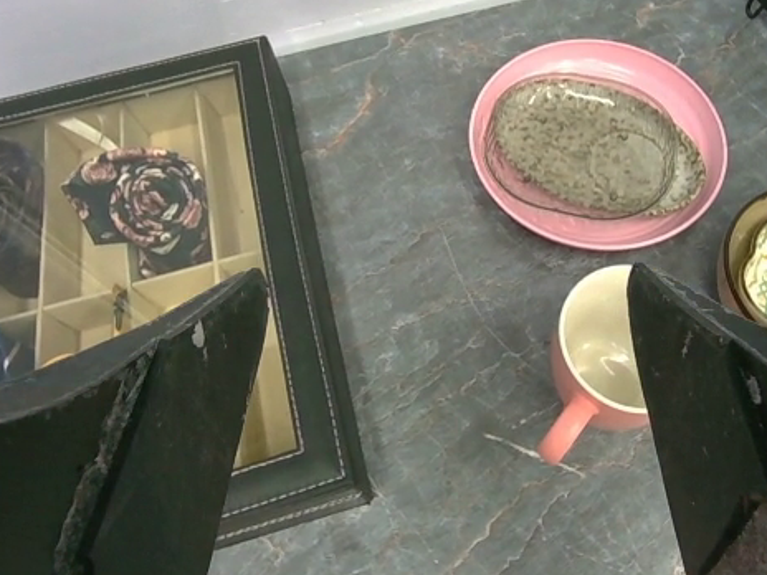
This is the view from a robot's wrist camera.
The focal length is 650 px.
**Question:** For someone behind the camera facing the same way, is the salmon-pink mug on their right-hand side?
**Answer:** Yes.

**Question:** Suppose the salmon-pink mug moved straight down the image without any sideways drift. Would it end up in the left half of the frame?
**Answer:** No.

